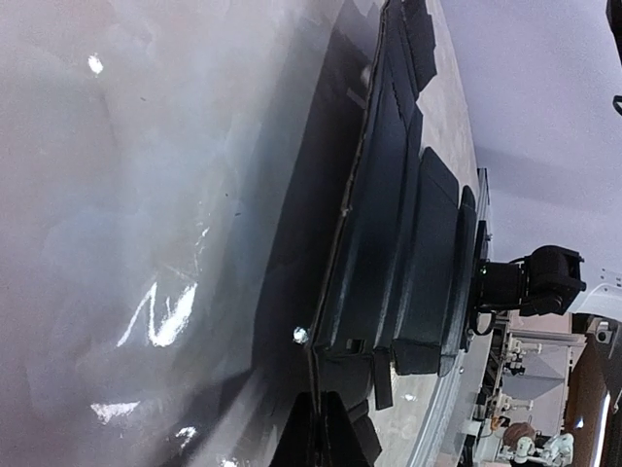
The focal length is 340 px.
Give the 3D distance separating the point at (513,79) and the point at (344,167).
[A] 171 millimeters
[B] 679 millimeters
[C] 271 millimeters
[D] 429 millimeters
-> [D] 429 millimeters
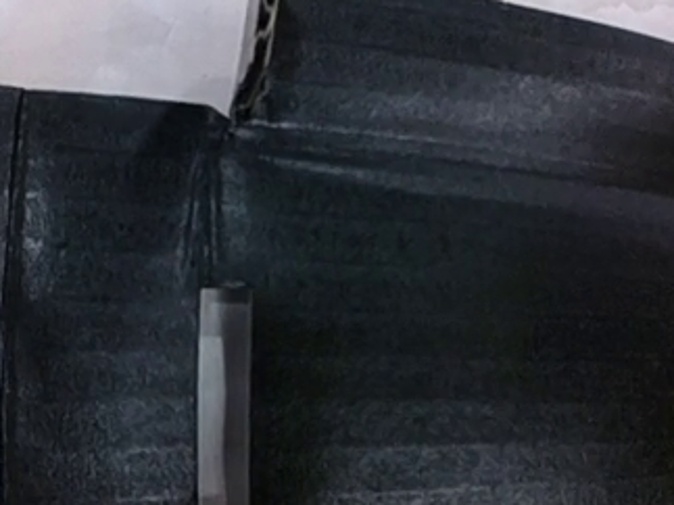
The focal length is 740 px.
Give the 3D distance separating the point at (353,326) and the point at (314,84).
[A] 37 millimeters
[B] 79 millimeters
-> [A] 37 millimeters
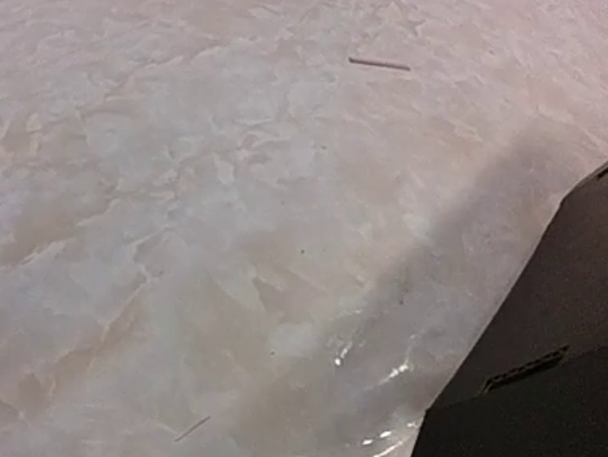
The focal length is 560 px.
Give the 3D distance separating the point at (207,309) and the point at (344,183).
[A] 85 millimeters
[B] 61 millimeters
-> [A] 85 millimeters
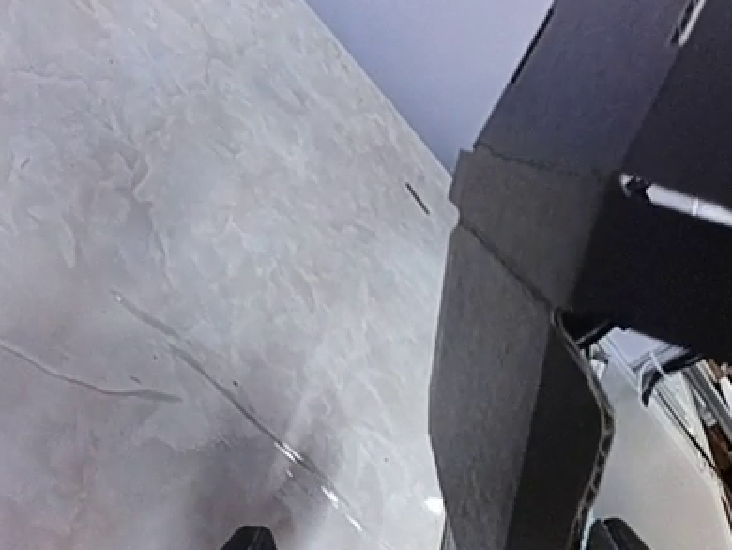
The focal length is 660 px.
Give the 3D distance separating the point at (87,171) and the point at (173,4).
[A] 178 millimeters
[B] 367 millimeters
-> [A] 178 millimeters
